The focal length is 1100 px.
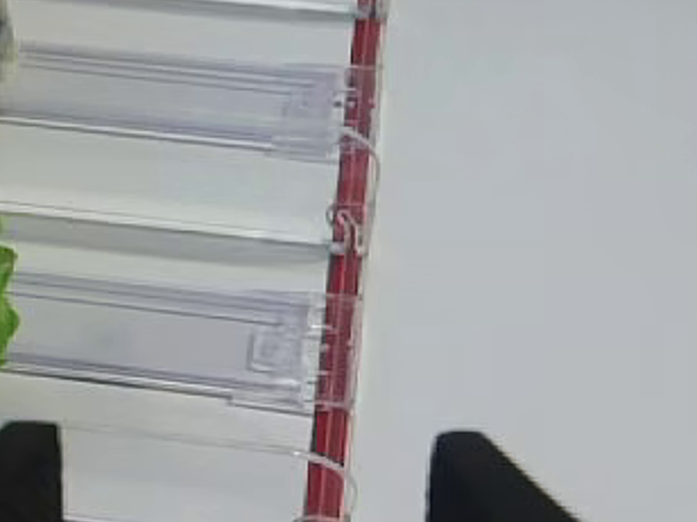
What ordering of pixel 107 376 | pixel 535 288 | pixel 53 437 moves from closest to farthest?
pixel 53 437 → pixel 107 376 → pixel 535 288

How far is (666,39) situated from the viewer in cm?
43.7

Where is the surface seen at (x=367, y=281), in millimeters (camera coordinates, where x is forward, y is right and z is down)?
(354, 6, 7)

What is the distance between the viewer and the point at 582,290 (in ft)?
1.181

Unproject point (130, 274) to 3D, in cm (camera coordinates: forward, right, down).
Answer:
(34.7, -6.9, 0.4)

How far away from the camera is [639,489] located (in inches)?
12.57

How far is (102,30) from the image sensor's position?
41.4 cm

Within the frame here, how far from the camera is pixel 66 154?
0.375m

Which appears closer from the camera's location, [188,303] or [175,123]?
[188,303]

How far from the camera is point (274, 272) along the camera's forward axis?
35.3cm

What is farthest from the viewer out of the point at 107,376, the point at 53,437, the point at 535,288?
the point at 535,288

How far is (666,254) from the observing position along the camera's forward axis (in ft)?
1.222

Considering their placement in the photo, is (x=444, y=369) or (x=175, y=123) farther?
(x=175, y=123)

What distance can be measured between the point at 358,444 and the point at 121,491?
0.069m

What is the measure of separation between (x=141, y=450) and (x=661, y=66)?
0.246 metres

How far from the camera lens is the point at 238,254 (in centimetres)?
35.6

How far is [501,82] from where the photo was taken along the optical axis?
0.416 m

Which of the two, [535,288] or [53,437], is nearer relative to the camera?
[53,437]

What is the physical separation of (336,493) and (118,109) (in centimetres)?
16.4

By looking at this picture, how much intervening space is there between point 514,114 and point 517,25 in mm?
48

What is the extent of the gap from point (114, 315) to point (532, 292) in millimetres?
133

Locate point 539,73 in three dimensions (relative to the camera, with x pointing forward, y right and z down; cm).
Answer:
(42.0, 7.1, -7.0)

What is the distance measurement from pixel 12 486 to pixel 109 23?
34.3 cm
